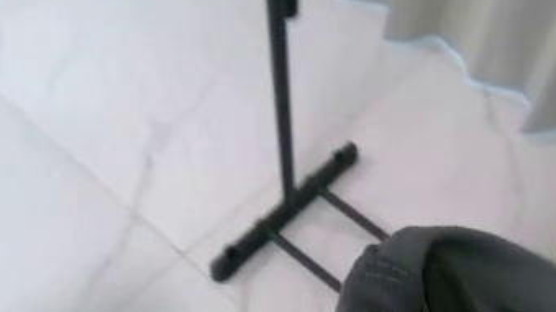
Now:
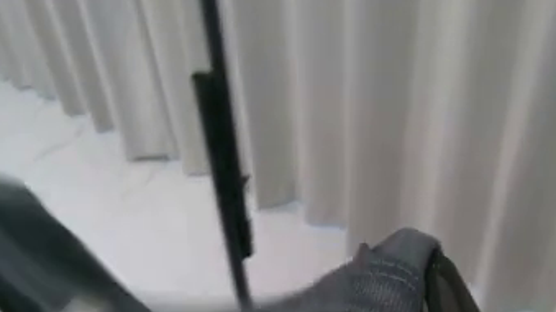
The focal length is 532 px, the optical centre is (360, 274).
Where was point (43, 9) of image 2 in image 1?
out of view
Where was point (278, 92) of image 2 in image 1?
out of view
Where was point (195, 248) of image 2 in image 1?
[208, 11]
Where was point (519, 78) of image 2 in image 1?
out of view
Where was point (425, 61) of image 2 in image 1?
out of view
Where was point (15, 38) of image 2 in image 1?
out of view
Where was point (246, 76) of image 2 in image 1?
out of view
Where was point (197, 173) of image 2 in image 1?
out of view
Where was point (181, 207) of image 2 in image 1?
out of view
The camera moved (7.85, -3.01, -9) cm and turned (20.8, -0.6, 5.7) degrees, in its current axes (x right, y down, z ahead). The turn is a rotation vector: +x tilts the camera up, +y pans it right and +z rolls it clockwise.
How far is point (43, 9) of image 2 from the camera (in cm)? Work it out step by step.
Same point in image 1: out of view, so can't triangulate
Estimated depth ≈ 179.8 cm
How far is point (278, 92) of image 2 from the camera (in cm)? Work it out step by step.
Same point in image 1: out of view, so can't triangulate
Estimated depth ≈ 143.0 cm
